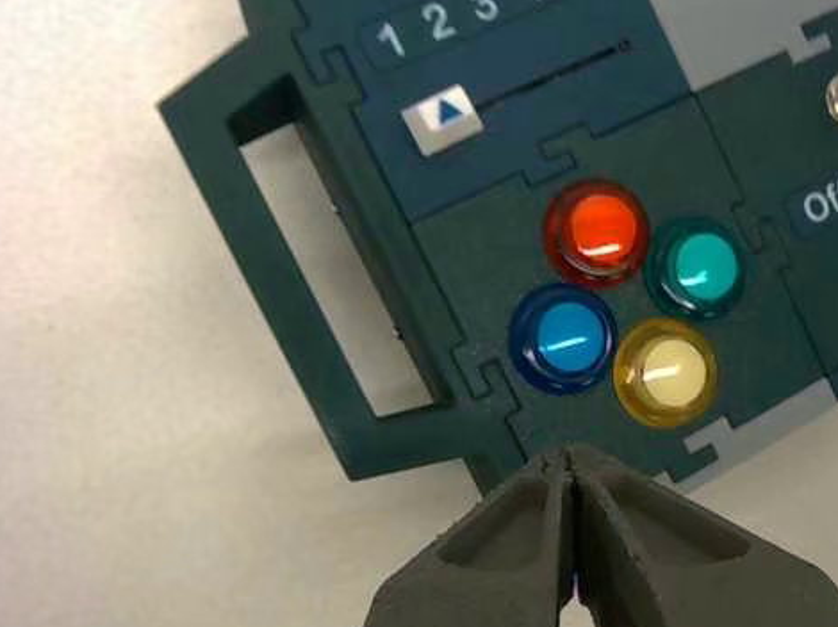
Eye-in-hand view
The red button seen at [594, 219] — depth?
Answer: 0.225 meters
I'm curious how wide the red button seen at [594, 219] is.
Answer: 0.030 meters
